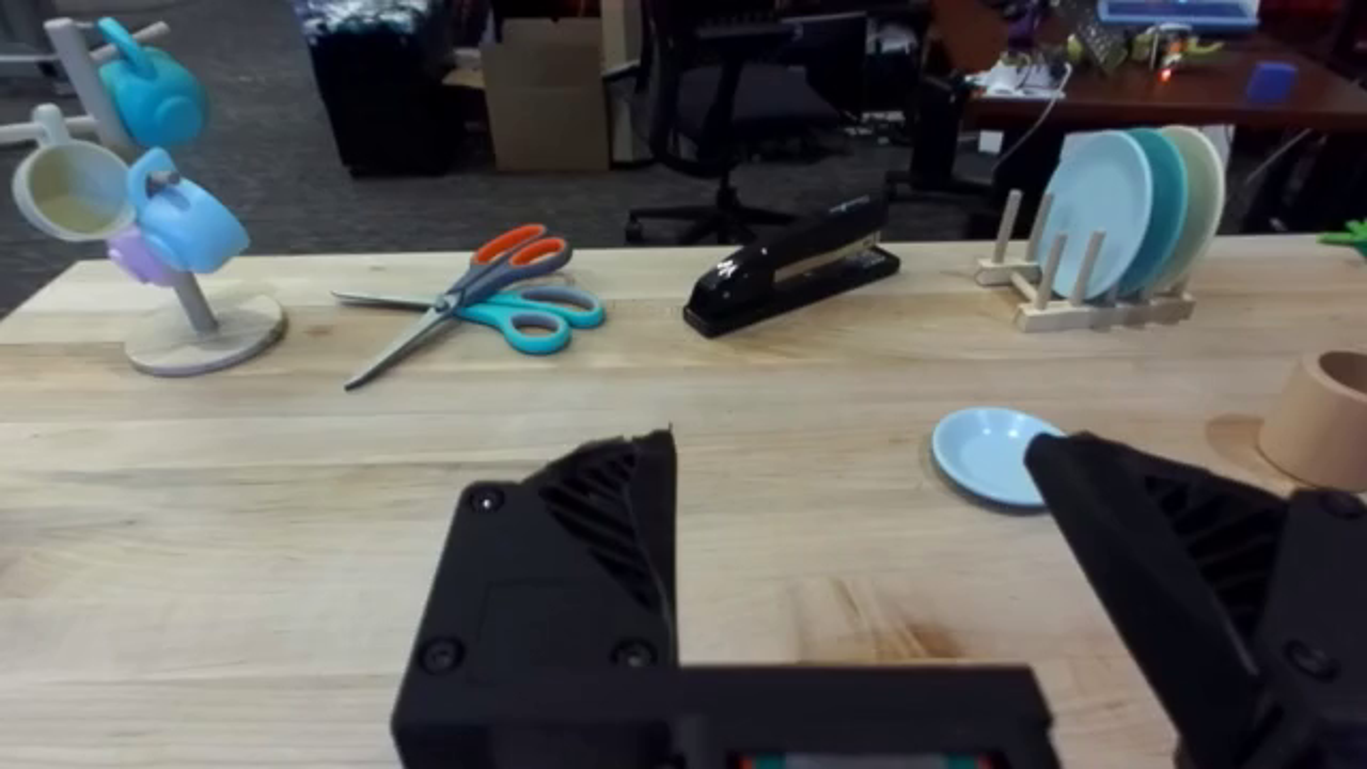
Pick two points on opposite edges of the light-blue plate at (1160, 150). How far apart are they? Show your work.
True span ~ 9.4 cm
Opposite edges: (1152, 280), (1160, 135)
Span in the image = sqrt((1160 - 1152)**2 + (280 - 135)**2) = 145 px
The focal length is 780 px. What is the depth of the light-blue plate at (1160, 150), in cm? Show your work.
Distance from the camera = focal length * true span / span in the image = 780 * 9.4 / 145 = 50.6 cm
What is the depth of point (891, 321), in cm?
55.8
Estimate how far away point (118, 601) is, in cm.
36.7
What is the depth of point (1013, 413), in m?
0.452
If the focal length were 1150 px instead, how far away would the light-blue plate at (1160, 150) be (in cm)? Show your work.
Distance from the camera = focal length * true span / span in the image = 1150 * 9.4 / 145 = 74.6 cm
